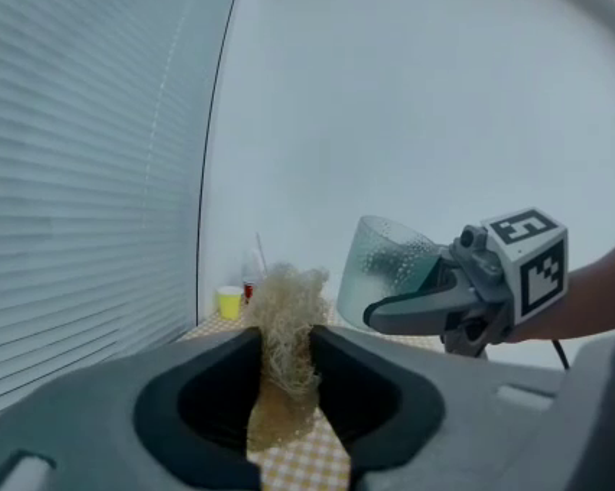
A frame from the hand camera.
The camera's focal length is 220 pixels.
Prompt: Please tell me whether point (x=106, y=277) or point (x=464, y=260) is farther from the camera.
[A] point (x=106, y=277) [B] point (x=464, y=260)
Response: [A] point (x=106, y=277)

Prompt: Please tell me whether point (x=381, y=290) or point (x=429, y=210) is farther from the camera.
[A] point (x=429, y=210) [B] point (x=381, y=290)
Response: [A] point (x=429, y=210)

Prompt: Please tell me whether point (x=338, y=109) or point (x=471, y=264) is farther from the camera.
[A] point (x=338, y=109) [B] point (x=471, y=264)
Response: [A] point (x=338, y=109)

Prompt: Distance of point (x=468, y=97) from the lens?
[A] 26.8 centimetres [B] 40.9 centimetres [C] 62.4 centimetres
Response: [C] 62.4 centimetres

